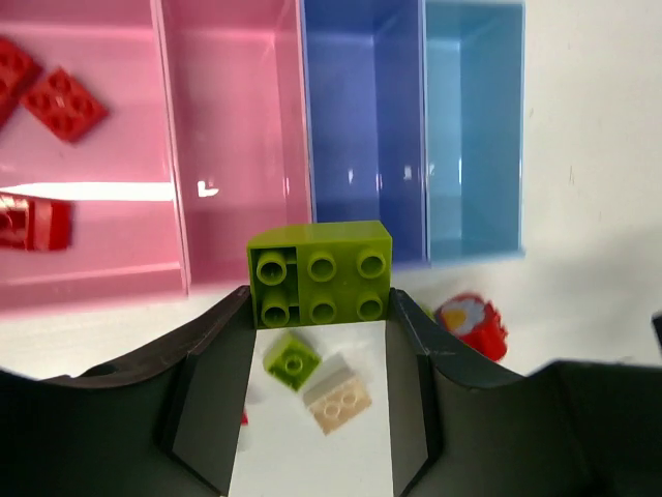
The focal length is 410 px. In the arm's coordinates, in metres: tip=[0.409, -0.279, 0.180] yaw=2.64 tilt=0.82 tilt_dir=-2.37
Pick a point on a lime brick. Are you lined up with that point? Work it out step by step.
Lime brick: at (321, 273)
Spot straight below the gripper: (314, 297)
Error right in the picture: about -0.003 m
Error up in the picture: about 0.012 m
Picture right, in the arm's axes = (cos(yaw), sin(yaw)) = (cos(2.64), sin(2.64)) = (-0.877, 0.481)
Picture up, in the arm's axes = (-sin(yaw), cos(yaw)) = (-0.481, -0.877)
Move = error right * picture right + error up * picture up = -0.003 * (-0.877, 0.481) + 0.012 * (-0.481, -0.877) = (-0.003, -0.012) m
New position = tip + move = (0.409, -0.279) + (-0.003, -0.012) = (0.406, -0.291) m
Length of the move = sqrt((-0.003)^2 + (-0.012)^2) = 0.012 m
Lined up (within 0.02 m)? 0.012 < 0.02, so yes
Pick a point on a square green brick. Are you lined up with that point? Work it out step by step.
Square green brick: at (291, 361)
Spot straight below the gripper: (314, 297)
Error right in the picture: about 0.022 m (measured in the arm's xy plane; from this camera angle, the point appears left of the landing spot)
Error up in the picture: about -0.082 m
Picture right, in the arm's axes = (cos(yaw), sin(yaw)) = (cos(2.64), sin(2.64)) = (-0.877, 0.481)
Picture up, in the arm's axes = (-sin(yaw), cos(yaw)) = (-0.481, -0.877)
Move = error right * picture right + error up * picture up = 0.022 * (-0.877, 0.481) + (-0.082) * (-0.481, -0.877) = (0.020, 0.082) m
New position = tip + move = (0.409, -0.279) + (0.020, 0.082) = (0.429, -0.197) m
Length of the move = sqrt(0.020^2 + 0.082^2) = 0.084 m
Lined up (within 0.02 m)? 0.084 >= 0.02, so no
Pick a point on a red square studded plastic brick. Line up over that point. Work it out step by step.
Red square studded plastic brick: at (58, 100)
Spot straight below the gripper: (314, 297)
Error right in the picture: about -0.120 m
Error up in the picture: about 0.094 m
Picture right, in the arm's axes = (cos(yaw), sin(yaw)) = (cos(2.64), sin(2.64)) = (-0.877, 0.481)
Picture up, in the arm's axes = (-sin(yaw), cos(yaw)) = (-0.481, -0.877)
Move = error right * picture right + error up * picture up = -0.120 * (-0.877, 0.481) + 0.094 * (-0.481, -0.877) = (0.060, -0.140) m
New position = tip + move = (0.409, -0.279) + (0.060, -0.140) = (0.469, -0.419) m
Length of the move = sqrt(0.060^2 + (-0.140)^2) = 0.152 m
Lined up before the move (within 0.02 m)? 0.152 >= 0.02, so no
